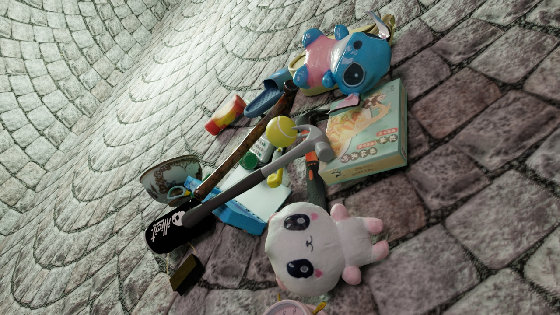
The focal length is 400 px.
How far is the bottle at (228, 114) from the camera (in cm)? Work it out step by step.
Opposite edges: (207, 131), (243, 99)
Actual size ~ 13.8 cm
Size in pixels = sqrt((243 - 207)**2 + (131 - 99)**2) = 48 px
Depth = focal length * actual size / size in pixels = 400 * 13.8 / 48 = 115.0 cm
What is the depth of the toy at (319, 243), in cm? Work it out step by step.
Opposite edges: (264, 249), (388, 249)
Actual size ~ 18.3 cm
Size in pixels = 388 - 264 = 124 px
Depth = focal length * actual size / size in pixels = 400 * 18.3 / 124 = 59.0 cm
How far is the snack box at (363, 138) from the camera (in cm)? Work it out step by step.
Opposite edges: (399, 78), (327, 184)
Actual size ~ 22.6 cm
Size in pixels = sqrt((399 - 327)**2 + (184 - 78)**2) = 128 px
Depth = focal length * actual size / size in pixels = 400 * 22.6 / 128 = 70.6 cm
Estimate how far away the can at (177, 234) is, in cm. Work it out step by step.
Opposite edges: (150, 249), (212, 214)
Actual size ~ 16.0 cm
Size in pixels = sqrt((212 - 150)**2 + (249 - 214)**2) = 71 px
Depth = focal length * actual size / size in pixels = 400 * 16.0 / 71 = 90.1 cm
